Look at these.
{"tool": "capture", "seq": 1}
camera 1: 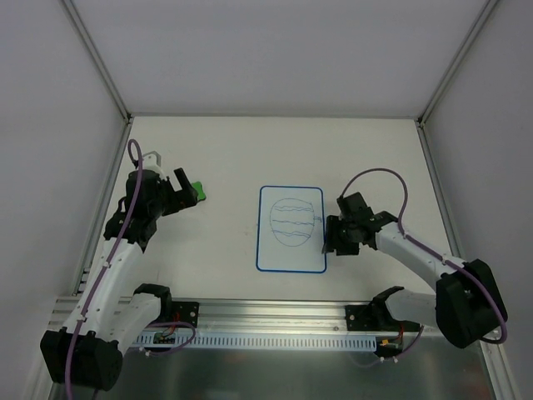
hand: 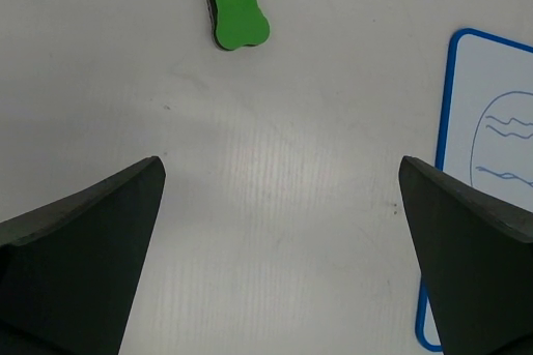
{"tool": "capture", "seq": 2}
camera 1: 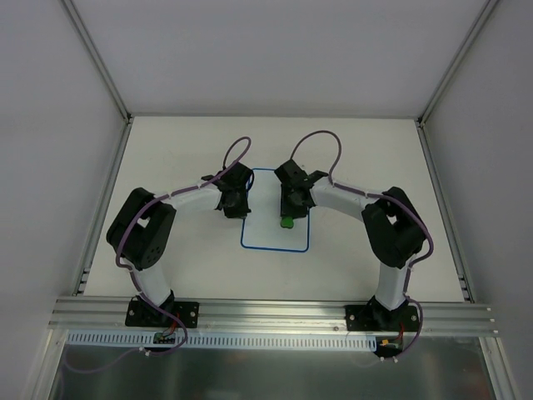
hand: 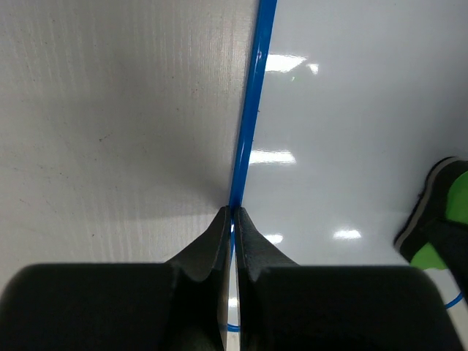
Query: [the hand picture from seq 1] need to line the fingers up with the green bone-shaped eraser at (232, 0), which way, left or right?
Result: Left
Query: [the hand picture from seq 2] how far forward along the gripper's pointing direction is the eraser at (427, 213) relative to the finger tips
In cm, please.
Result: 1.0 cm
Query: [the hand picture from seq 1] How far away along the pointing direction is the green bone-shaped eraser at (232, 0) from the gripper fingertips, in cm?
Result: 17.4 cm
